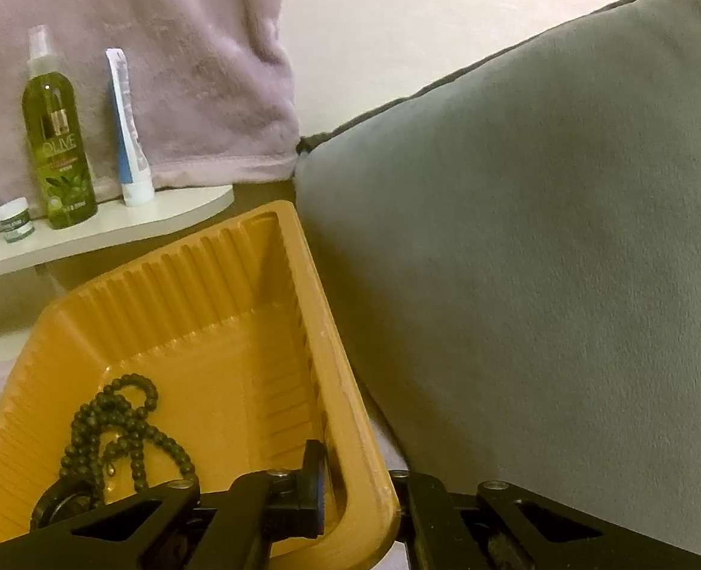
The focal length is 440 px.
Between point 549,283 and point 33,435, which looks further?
point 33,435

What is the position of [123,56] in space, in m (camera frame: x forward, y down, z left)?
(0.294, -0.193, 0.179)

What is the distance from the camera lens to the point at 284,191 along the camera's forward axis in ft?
1.347

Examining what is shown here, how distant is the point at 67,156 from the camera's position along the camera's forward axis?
0.297 meters

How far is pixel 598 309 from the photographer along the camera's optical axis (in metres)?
0.148

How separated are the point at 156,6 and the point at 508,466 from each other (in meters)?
0.399

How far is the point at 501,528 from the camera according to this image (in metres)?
0.065

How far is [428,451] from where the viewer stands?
214 millimetres

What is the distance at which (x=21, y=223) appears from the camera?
310 millimetres

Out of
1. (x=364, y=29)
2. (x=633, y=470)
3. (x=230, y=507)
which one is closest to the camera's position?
(x=230, y=507)

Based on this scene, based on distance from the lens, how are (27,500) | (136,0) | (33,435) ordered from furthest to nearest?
1. (136,0)
2. (33,435)
3. (27,500)

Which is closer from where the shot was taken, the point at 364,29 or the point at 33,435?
the point at 33,435

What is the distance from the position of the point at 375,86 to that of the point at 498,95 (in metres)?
0.259

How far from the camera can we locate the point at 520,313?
0.565ft

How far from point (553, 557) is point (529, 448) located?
0.409 feet

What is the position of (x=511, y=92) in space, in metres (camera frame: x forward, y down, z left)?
(0.183, -0.091, -0.074)

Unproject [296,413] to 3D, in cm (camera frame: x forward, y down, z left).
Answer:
(20.3, 6.1, 2.6)

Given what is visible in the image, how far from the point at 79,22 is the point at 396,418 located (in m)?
0.393

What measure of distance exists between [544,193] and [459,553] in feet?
0.484

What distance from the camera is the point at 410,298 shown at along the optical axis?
8.57 inches

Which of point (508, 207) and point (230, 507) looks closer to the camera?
point (230, 507)

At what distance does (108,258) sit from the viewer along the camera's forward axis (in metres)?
0.352

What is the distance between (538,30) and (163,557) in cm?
55.5
